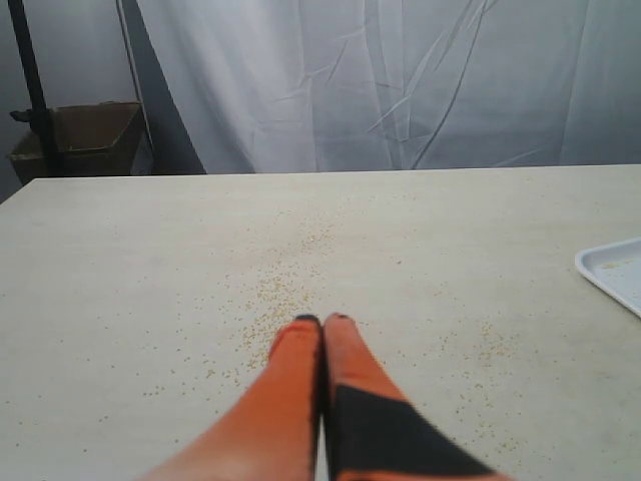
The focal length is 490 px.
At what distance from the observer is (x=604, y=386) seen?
35.6 centimetres

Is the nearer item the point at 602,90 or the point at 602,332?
the point at 602,332

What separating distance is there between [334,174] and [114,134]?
52.0cm

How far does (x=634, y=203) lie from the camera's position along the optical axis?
601 mm

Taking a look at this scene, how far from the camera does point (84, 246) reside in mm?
569

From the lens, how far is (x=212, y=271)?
512 millimetres

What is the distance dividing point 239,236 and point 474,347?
29.1 cm

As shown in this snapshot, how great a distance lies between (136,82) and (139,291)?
0.613 m

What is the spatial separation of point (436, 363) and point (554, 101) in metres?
0.593

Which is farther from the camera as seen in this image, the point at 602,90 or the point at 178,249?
the point at 602,90

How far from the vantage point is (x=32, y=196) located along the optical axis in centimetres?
69.8

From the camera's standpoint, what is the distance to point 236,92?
0.843m

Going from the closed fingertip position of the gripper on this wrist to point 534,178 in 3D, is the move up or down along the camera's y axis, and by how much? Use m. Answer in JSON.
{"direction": "up", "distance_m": 0.085}

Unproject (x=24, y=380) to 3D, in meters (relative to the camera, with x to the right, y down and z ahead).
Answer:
(-0.232, 0.128, 0.393)

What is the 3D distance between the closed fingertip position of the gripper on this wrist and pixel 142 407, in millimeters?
296

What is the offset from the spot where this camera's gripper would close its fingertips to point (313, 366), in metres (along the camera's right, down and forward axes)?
(-0.003, -0.004, -0.028)

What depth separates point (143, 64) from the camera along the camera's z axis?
0.940m

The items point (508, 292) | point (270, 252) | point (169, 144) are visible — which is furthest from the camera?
point (169, 144)

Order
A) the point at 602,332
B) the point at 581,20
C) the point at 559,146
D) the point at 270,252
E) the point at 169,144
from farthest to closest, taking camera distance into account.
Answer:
the point at 169,144
the point at 559,146
the point at 581,20
the point at 270,252
the point at 602,332

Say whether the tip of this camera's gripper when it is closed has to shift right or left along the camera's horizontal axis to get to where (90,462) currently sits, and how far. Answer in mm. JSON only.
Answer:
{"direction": "left", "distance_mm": 151}

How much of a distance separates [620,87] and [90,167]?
34.65 inches

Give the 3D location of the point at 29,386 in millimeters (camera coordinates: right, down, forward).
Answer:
(-225, 130, 387)

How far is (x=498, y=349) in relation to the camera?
39.5cm

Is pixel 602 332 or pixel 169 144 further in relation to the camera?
pixel 169 144

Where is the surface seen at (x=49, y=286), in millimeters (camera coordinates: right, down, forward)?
(-271, 68, 501)

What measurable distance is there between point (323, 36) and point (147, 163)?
471 millimetres

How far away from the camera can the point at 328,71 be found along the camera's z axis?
0.814 meters
